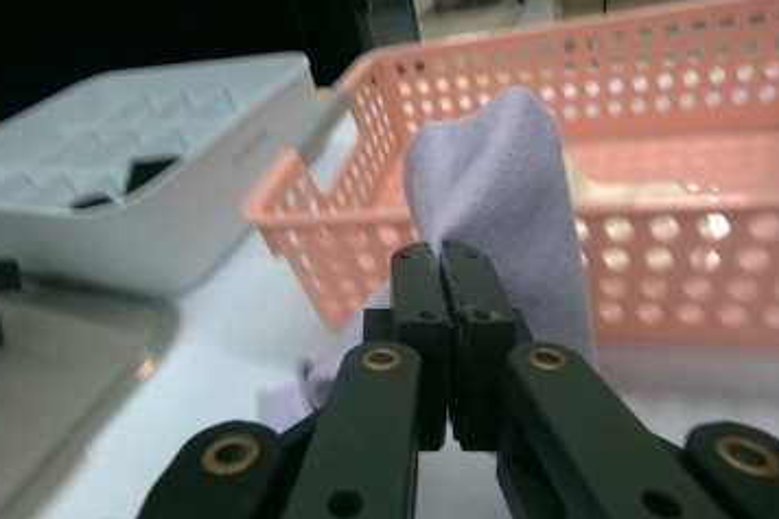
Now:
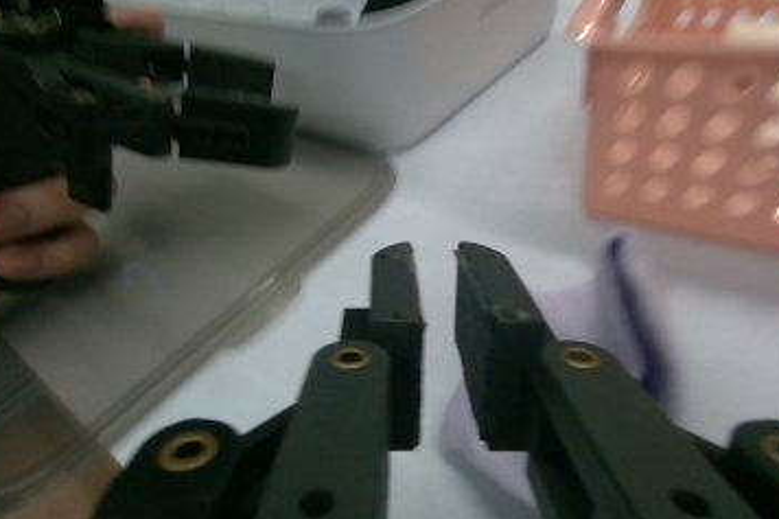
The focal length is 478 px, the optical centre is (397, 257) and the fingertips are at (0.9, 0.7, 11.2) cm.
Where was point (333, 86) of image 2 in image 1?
[104, 254]
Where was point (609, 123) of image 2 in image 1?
[300, 268]
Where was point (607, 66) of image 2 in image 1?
[276, 234]
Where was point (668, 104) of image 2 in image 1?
[326, 252]
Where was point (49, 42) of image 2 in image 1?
out of view
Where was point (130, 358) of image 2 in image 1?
out of view
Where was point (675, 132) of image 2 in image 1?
[342, 269]
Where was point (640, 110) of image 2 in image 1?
[310, 258]
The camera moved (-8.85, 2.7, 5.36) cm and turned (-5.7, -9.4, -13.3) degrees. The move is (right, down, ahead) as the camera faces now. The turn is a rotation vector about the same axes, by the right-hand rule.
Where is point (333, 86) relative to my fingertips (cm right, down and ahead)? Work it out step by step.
In image 1: (104, 254)
Lens distortion: small
With the camera's turn undone = (104, 254) rotated by (5.7, 9.4, 13.3) degrees = (213, 154)
Shift in x = 213 - 333 = -120 px
Pixels from centre = 213 - 397 = -184 px
Depth = (focal length · move right - pixels from centre · move ahead) / shift = (478 · (-8.85) - (-184) · 5.36) / (-120) = (-4230.3 - (-986.24)) / (-120) = -3244.06 / (-120) = 27.0 cm
Right of the camera = (x - centre x) · depth / focal length = (333 - 397) · 27.0 / 478 = -3.6 cm
Down from the camera = (y - centre y) · depth / focal length = (86 - 257) · 27.0 / 478 = -9.7 cm
Offset = (right, down, depth) - fingertips = (-3.6, -9.7, 27.0) - (0.9, 0.7, 11.2) = (-4.5, -10.4, 15.8) cm
Would the fingertips close on that exact spot? no
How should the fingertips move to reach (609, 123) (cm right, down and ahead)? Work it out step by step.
In image 1: (300, 268)
Lens distortion: small
With the camera's turn undone = (300, 268) rotated by (5.7, 9.4, 13.3) degrees = (384, 208)
Shift in x = 384 - 609 = -225 px
Pixels from centre = 384 - 397 = -13 px
Depth = (focal length · move right - pixels from centre · move ahead) / shift = (478 · (-8.85) - (-13) · 5.36) / (-225) = (-4230.3 - (-69.68)) / (-225) = -4160.62 / (-225) = 18.5 cm
Right of the camera = (x - centre x) · depth / focal length = (609 - 397) · 18.5 / 478 = 8.2 cm
Down from the camera = (y - centre y) · depth / focal length = (123 - 257) · 18.5 / 478 = -5.2 cm
Offset = (right, down, depth) - fingertips = (8.2, -5.2, 18.5) - (0.9, 0.7, 11.2) = (7.3, -5.9, 7.3) cm
Would the fingertips close on that exact spot? no
